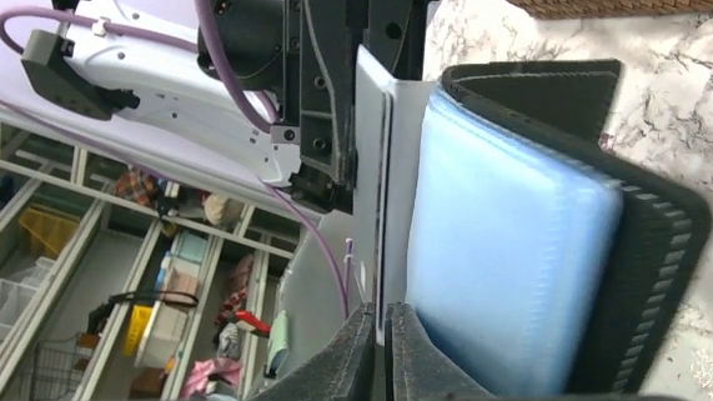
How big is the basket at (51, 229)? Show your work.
Real size ≈ 25.3 cm
Edges: (38, 255), (53, 209)
Apparent size = √((53 - 38)² + (255 - 209)²) = 48 px
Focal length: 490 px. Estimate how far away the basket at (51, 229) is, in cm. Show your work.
Distance from the camera = focal length × real size / apparent size = 490 × 25.3 / 48 = 258.3 cm
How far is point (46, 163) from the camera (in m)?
2.519
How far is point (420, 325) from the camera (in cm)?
12.6
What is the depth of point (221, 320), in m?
2.916
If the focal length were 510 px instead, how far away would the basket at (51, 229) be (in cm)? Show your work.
Distance from the camera = focal length × real size / apparent size = 510 × 25.3 / 48 = 268.8 cm
